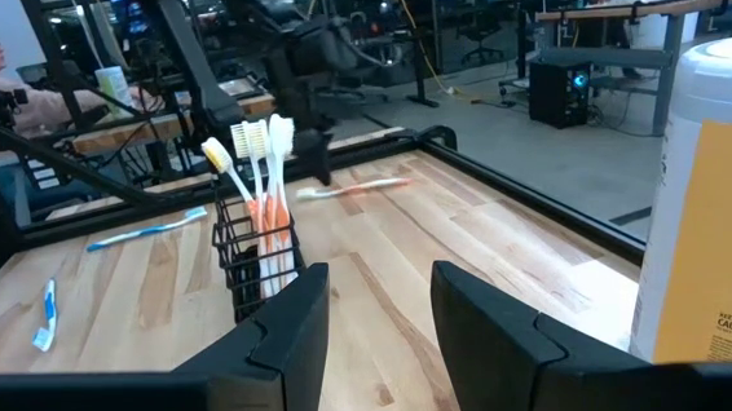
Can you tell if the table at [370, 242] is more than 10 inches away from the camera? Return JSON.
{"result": true}
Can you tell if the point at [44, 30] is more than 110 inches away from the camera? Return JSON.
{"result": false}
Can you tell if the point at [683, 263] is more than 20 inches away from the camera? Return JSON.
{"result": false}
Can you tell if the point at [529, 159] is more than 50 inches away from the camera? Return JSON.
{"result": true}
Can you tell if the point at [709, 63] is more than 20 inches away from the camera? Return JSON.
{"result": false}
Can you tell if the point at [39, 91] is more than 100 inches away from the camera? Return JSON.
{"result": false}
